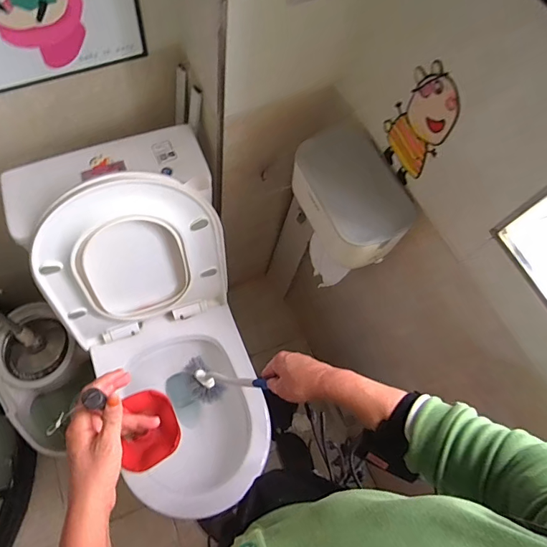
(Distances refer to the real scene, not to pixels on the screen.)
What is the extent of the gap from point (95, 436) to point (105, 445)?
0.65 inches

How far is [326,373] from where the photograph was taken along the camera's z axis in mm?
514

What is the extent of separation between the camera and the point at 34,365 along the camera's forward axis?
1163 mm

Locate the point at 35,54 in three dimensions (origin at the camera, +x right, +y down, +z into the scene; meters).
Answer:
(-0.421, -0.386, 0.643)

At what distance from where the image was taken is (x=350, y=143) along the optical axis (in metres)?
0.679

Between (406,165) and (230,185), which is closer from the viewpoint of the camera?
(406,165)

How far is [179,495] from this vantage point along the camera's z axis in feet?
2.911

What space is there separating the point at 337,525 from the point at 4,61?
82.2 cm

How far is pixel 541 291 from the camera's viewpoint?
1.737 feet

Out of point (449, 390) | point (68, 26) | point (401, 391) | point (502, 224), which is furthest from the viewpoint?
point (449, 390)

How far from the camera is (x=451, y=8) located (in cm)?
50.6

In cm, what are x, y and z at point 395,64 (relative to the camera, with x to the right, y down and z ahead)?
(17.1, -30.4, 60.9)

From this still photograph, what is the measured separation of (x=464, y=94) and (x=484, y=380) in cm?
44.0

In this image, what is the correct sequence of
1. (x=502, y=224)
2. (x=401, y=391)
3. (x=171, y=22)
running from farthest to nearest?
1. (x=171, y=22)
2. (x=502, y=224)
3. (x=401, y=391)

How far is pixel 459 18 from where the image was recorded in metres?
0.503

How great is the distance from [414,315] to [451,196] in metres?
0.294

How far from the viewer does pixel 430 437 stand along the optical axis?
1.408 feet

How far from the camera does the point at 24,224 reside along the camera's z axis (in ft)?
2.143

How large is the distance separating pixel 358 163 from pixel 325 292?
0.570m

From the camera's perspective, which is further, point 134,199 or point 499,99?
point 134,199

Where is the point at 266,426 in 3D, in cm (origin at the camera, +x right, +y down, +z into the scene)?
(-2.4, 36.7, 96.9)

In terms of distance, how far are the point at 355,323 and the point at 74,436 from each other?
31.54 inches
